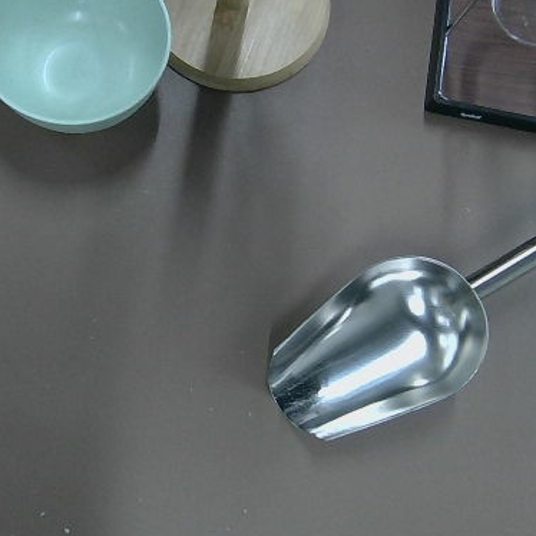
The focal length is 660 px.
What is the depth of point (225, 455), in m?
0.452
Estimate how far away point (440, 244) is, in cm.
49.3
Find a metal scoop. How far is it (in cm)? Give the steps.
Location: (396, 344)
Edge pixels: (412, 257), (461, 387)
Size in the image = √((461 - 412)² + (387 - 257)²) = 139 px
Actual size ≈ 9.2 cm
Distance = focal length · actual size / size in the image = 660 · 9.2 / 139 = 43.7 cm
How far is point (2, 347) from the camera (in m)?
0.460
